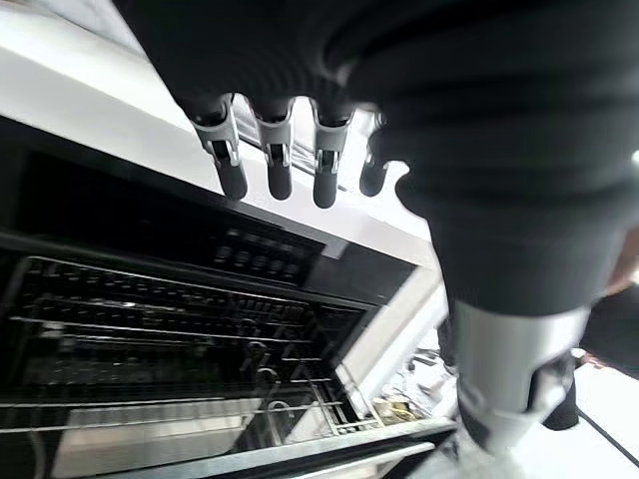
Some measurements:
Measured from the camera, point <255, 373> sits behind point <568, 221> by 0.50 m.
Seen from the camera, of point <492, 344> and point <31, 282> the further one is point <31, 282>.
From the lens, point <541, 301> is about 0.06 m away.
